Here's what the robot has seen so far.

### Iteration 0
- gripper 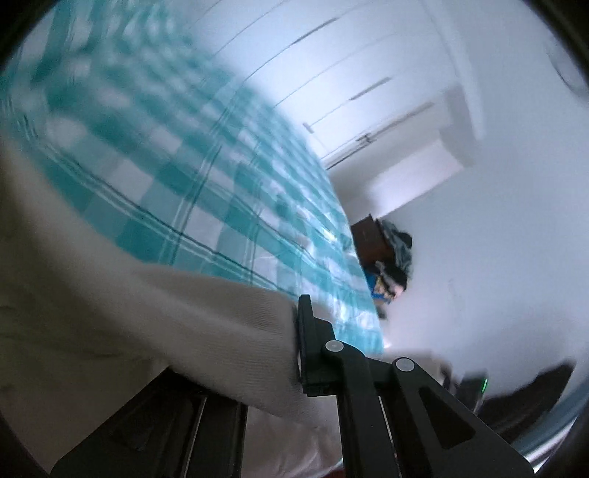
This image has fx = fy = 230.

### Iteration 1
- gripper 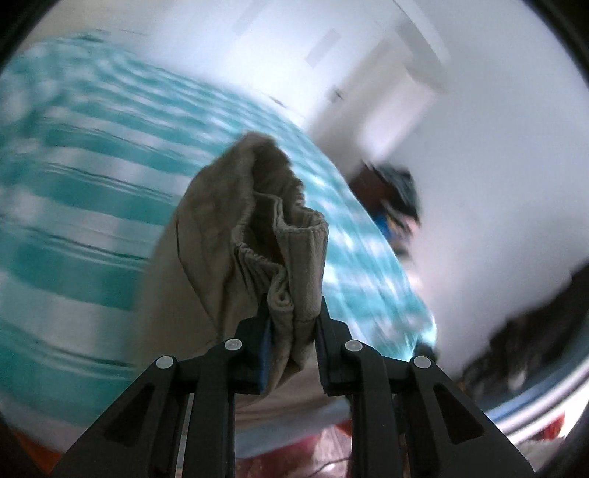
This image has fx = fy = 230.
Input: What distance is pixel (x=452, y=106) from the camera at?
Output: 176.8 cm or so.
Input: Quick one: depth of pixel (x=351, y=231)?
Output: About 85.0 cm from the camera.
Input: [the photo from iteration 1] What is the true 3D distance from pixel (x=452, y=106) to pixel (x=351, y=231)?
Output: Just about 240.5 cm.
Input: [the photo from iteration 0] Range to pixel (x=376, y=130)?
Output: Looks like 238.0 cm.
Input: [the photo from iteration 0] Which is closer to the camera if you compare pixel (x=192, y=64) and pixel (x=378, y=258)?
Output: Pixel (x=192, y=64) is closer to the camera.
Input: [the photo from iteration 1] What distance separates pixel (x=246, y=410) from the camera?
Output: Maybe 22.1 cm.
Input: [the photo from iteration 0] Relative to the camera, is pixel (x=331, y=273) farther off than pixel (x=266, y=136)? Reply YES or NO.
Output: NO
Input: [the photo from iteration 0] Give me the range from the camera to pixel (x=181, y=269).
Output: It's 33.2 cm away.
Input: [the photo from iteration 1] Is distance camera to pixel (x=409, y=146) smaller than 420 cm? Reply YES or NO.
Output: YES
